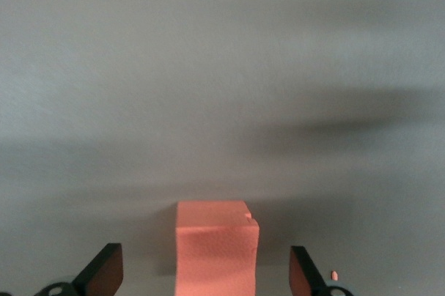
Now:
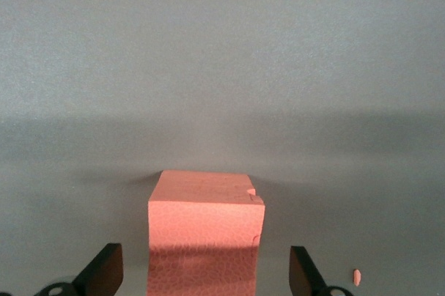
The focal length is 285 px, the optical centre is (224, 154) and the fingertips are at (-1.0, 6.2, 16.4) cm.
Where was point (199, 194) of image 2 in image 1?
[210, 219]
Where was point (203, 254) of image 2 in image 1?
[216, 264]
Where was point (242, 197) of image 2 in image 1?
[242, 220]
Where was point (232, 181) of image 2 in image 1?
[232, 207]
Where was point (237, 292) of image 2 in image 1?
[242, 291]
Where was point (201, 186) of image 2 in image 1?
[210, 213]
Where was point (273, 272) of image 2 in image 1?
[268, 277]
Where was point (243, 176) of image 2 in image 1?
[241, 202]
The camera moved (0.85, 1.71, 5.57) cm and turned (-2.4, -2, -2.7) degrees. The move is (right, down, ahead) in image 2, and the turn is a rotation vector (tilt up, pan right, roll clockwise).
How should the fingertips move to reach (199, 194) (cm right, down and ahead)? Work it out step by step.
In image 1: (210, 219)
Lens distortion: small
With the camera's turn undone = (210, 219) rotated by (2.4, 2, 2.7) degrees = (217, 206)
Disparity in x = 217 - 199 = 18 px
Pixels from centre = 217 - 224 = -7 px
Depth = (focal length * move right - pixels from centre * move ahead) / disparity = (285 * 0.85 - (-7) * 5.57) / 18 = (242.25 - (-38.99)) / 18 = 281.24 / 18 = 15.6 cm
Right of the camera = (x - centre x) * depth / focal length = (199 - 224) * 15.6 / 285 = -1.4 cm
Down from the camera = (y - centre y) * depth / focal length = (194 - 154) * 15.6 / 285 = 2.2 cm
From the fingertips = (right, down, depth) - fingertips = (-1.4, 2.2, 15.6) - (-1.0, 6.2, 16.4) = (-0.4, -4.0, -0.8) cm
Is that point where the fingertips would close? no
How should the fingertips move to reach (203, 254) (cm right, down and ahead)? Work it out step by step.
In image 1: (216, 264)
Lens distortion: small
With the camera's turn undone = (216, 264) rotated by (2.4, 2, 2.7) degrees = (221, 250)
Disparity in x = 221 - 203 = 18 px
Pixels from centre = 221 - 224 = -3 px
Depth = (focal length * move right - pixels from centre * move ahead) / disparity = (285 * 0.85 - (-3) * 5.57) / 18 = (242.25 - (-16.71)) / 18 = 258.96 / 18 = 14.4 cm
Right of the camera = (x - centre x) * depth / focal length = (203 - 224) * 14.4 / 285 = -1.1 cm
Down from the camera = (y - centre y) * depth / focal length = (254 - 154) * 14.4 / 285 = 5.1 cm
From the fingertips = (right, down, depth) - fingertips = (-1.1, 5.1, 14.4) - (-1.0, 6.2, 16.4) = (-0.1, -1.1, -2.0) cm
Is that point where the fingertips would close? maybe
